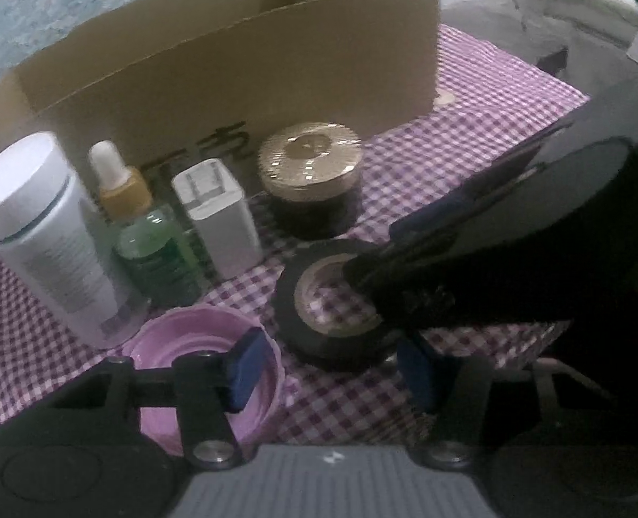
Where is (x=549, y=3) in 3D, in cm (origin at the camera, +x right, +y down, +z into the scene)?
(41.1, -45.7, 50.7)

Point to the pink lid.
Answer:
(169, 359)

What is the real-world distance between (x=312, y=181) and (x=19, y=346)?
0.667 ft

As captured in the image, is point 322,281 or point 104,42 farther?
point 104,42

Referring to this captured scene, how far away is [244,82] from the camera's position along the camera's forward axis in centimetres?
18.8

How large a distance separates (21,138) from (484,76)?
369mm

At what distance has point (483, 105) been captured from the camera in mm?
289

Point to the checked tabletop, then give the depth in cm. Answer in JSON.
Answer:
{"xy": [461, 135], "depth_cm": 26.2}

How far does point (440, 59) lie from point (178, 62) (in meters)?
0.29

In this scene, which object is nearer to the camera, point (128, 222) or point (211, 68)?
point (128, 222)

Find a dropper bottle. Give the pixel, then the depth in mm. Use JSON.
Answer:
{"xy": [153, 242], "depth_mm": 162}

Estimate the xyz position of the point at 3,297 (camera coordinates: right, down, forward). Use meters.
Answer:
(-0.225, 0.030, 0.213)

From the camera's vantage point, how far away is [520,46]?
4.986 feet

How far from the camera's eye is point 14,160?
12.3 cm

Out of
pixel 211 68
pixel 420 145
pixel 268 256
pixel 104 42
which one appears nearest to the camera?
pixel 211 68

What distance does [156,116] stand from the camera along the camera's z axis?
0.566 ft

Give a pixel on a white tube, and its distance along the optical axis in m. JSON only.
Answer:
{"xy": [43, 231], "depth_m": 0.127}

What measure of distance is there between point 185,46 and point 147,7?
0.22 meters

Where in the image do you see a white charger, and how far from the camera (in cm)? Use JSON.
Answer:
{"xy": [219, 218], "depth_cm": 17.8}

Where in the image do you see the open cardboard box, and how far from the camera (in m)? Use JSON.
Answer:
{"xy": [232, 61], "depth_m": 0.176}

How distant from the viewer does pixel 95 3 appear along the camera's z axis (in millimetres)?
991

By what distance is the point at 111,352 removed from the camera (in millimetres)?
182

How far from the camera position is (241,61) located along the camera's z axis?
0.18 m
